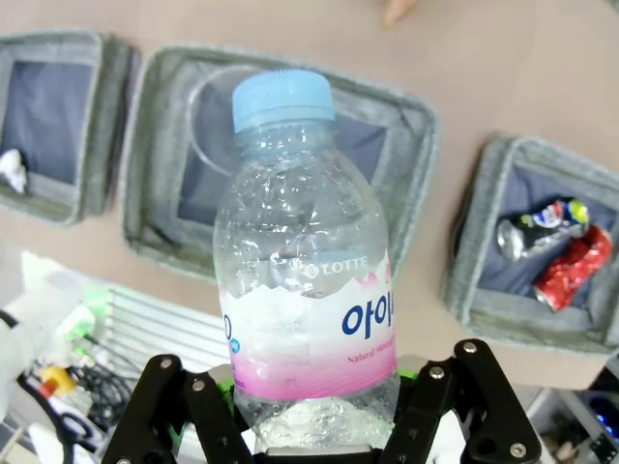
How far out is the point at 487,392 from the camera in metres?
0.089

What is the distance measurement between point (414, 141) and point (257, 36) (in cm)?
20.6

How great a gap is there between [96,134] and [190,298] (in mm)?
233

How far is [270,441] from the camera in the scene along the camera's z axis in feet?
0.310

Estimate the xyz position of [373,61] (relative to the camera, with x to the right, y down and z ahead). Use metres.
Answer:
(0.073, -0.194, 0.350)

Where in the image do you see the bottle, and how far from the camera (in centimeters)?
[305, 272], 9.8 centimeters

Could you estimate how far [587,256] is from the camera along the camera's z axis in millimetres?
346

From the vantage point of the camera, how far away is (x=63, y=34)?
0.279 metres

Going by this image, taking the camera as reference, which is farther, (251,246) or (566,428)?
(566,428)

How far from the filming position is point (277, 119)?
4.33 inches

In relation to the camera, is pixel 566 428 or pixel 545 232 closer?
pixel 545 232

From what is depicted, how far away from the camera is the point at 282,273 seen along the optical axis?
0.098m

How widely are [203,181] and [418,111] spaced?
243mm

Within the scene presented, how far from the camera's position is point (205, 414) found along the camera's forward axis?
0.301 feet

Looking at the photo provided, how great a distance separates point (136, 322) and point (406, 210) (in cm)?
54.3

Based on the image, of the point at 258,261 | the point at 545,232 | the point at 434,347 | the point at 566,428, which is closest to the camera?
the point at 258,261

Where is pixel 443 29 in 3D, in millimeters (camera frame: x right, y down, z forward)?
(154, -238, 333)

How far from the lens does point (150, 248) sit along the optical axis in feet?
1.186
